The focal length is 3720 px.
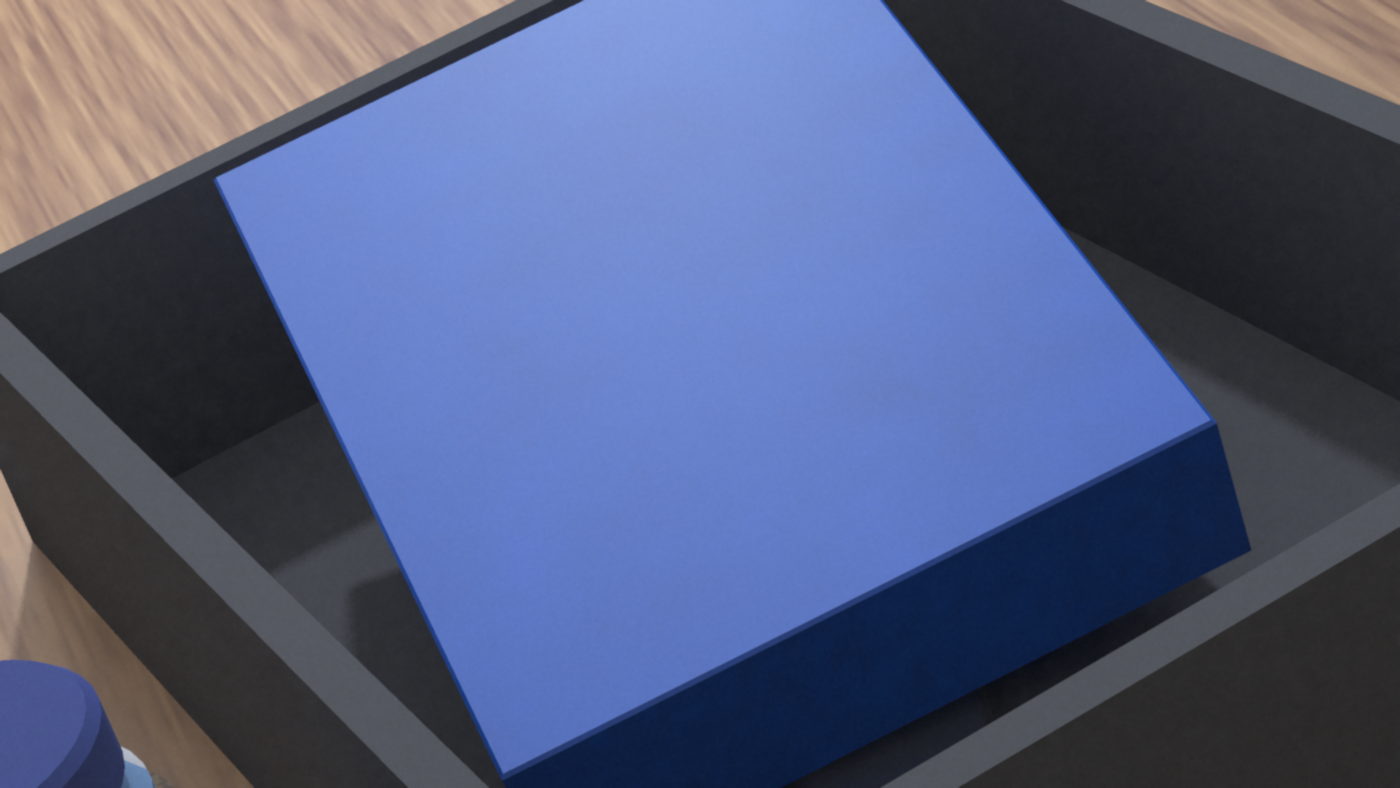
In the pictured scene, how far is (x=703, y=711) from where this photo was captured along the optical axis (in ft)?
2.366

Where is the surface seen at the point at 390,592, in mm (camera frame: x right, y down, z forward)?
(-72, 46, 870)

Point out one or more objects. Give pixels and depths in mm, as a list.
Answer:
- box (724, 388): 772 mm

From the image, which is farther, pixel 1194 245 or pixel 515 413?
pixel 1194 245

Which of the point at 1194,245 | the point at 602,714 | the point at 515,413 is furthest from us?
the point at 1194,245

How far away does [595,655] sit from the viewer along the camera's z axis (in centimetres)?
72.8

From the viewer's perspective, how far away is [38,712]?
2.024 ft

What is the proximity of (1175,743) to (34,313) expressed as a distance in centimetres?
38.0

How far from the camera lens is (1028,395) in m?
0.745

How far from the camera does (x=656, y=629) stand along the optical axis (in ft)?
2.390

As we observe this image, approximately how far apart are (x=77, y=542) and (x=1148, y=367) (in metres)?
0.278

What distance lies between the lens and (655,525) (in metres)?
0.749

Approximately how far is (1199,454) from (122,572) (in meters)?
0.256

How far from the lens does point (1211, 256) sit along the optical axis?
0.864m

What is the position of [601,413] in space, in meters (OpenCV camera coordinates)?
(-0.021, 0.004, 0.778)

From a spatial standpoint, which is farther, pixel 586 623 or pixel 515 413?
pixel 515 413

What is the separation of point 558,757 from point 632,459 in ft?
0.252

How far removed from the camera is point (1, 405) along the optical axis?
884mm
